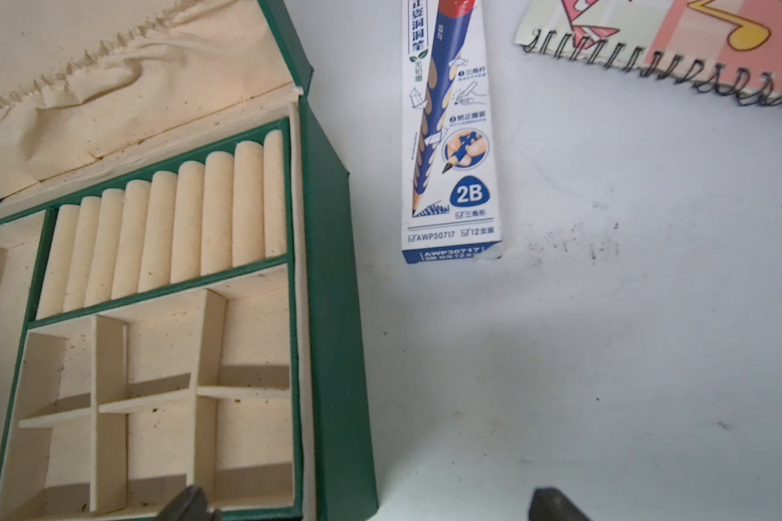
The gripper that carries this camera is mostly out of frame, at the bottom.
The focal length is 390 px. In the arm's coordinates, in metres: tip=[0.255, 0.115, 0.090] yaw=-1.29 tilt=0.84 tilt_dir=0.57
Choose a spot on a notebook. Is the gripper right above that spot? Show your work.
Notebook: pixel (774, 22)
Going straight down, the gripper lands at: (423, 474)
Gap right in the picture ≈ 0.169 m
Gap up in the picture ≈ 0.183 m
Picture right, in the arm's axes = (cos(yaw), sin(yaw)) = (cos(-1.29), sin(-1.29)) = (0.277, -0.961)
Picture up, in the arm's axes = (-sin(yaw), cos(yaw)) = (0.961, 0.277)
Move = gap right * picture right + gap up * picture up = 0.169 * (0.277, -0.961) + 0.183 * (0.961, 0.277) = (0.223, -0.112) m
Target = tip + move = (0.255, 0.115) + (0.223, -0.112) = (0.478, 0.003) m
Distance to move = sqrt(0.223^2 + (-0.112)^2) = 0.250 m
Lined up (within 0.02 m)? 0.250 >= 0.02, so no
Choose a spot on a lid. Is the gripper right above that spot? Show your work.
Lid: pixel (35, 54)
Going straight down, the gripper lands at: (423, 474)
Gap right in the picture ≈ -0.167 m
Gap up in the picture ≈ 0.177 m
Picture right, in the arm's axes = (cos(yaw), sin(yaw)) = (cos(-1.29), sin(-1.29)) = (0.277, -0.961)
Picture up, in the arm's axes = (-sin(yaw), cos(yaw)) = (0.961, 0.277)
Move = gap right * picture right + gap up * picture up = -0.167 * (0.277, -0.961) + 0.177 * (0.961, 0.277) = (0.124, 0.210) m
Target = tip + move = (0.255, 0.115) + (0.124, 0.210) = (0.379, 0.325) m
Distance to move = sqrt(0.124^2 + 0.210^2) = 0.244 m
Lined up (within 0.02 m)? 0.244 >= 0.02, so no
